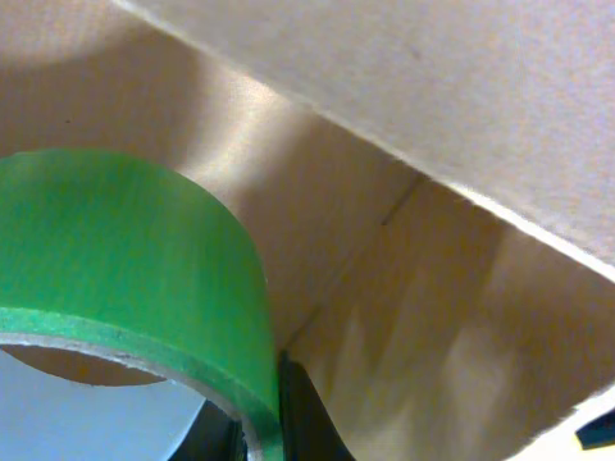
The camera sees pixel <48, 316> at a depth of 5 cm.
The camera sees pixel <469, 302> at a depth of 11 cm.
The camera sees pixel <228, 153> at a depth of 15 cm.
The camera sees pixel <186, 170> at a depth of 15 cm.
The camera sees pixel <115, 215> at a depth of 7 cm.
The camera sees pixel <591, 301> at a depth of 8 cm.
